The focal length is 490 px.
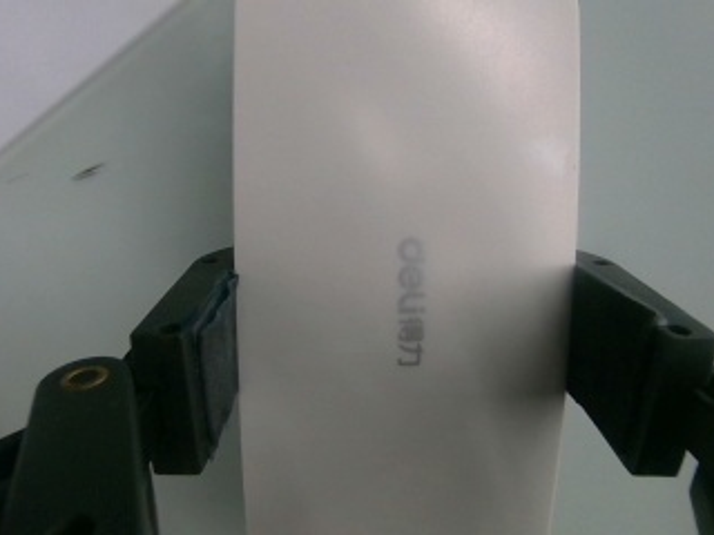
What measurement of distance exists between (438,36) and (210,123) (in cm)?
5.6

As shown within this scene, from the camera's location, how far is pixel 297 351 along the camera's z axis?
0.088m

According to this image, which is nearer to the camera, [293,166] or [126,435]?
[126,435]

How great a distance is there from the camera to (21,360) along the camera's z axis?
0.403ft

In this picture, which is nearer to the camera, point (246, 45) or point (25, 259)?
point (246, 45)

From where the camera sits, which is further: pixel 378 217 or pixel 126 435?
pixel 378 217

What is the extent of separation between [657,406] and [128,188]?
115 millimetres

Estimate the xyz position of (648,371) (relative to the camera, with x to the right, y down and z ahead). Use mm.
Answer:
(43, 15, 71)

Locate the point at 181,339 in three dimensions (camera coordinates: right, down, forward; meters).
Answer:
(-0.024, 0.010, 0.065)

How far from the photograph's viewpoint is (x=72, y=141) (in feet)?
0.376

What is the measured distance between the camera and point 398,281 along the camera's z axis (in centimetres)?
8.6

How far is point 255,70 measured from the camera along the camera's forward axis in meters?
0.083

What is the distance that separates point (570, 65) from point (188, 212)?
86 millimetres

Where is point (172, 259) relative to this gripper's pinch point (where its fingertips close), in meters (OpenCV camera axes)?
(-0.054, -0.008, 0.005)

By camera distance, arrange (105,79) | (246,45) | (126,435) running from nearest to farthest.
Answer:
(126,435), (246,45), (105,79)

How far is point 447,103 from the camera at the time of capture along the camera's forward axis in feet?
0.277

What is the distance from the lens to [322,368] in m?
0.088

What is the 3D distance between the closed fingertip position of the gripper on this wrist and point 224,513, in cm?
7.0

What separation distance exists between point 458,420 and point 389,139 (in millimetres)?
52

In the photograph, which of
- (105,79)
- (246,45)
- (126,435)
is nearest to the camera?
(126,435)

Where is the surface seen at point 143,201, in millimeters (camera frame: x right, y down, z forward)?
(-51, -16, 115)

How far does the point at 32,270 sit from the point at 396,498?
0.101 meters

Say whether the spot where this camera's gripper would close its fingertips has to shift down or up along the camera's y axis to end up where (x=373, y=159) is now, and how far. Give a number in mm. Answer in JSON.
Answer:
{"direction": "up", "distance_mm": 25}

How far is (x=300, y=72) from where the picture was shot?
0.084 metres

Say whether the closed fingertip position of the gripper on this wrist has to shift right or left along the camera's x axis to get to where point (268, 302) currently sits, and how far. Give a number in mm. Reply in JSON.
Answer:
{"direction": "left", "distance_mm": 25}

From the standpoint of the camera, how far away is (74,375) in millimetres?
65
